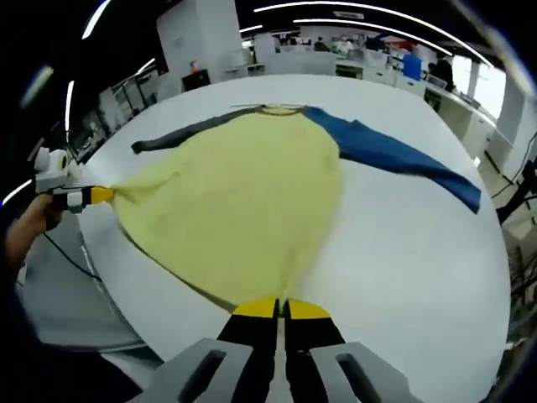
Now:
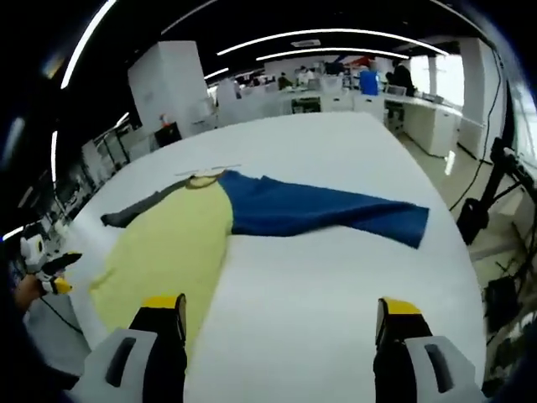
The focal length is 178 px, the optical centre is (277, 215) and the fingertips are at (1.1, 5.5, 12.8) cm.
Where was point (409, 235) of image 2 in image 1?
[471, 203]
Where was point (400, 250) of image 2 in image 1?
[468, 211]
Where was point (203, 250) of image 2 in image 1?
[312, 167]
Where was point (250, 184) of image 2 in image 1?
[340, 123]
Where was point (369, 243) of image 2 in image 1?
[450, 198]
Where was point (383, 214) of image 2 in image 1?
[454, 181]
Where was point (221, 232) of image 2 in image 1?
[331, 153]
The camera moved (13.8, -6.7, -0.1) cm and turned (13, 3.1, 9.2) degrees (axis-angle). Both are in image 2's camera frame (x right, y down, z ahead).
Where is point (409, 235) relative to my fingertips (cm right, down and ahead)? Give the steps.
Same point in image 1: (471, 203)
Lens distortion: too large to triangulate
Depth: about 19.0 cm
Right of the camera: about 17.7 cm
Down from the camera: about 2.7 cm
Offset = (right, down, depth) - fingertips = (17.7, 2.7, 19.0) - (1.1, 5.5, 12.8) = (16.6, -2.8, 6.2) cm
Between the fingers? no
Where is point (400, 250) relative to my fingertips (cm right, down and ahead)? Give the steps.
Same point in image 1: (468, 211)
Lens distortion: too large to triangulate
Depth: about 18.0 cm
Right of the camera: about 15.4 cm
Down from the camera: about 4.4 cm
Offset = (right, down, depth) - fingertips = (15.4, 4.4, 18.0) - (1.1, 5.5, 12.8) = (14.3, -1.1, 5.2) cm
Between the fingers? no
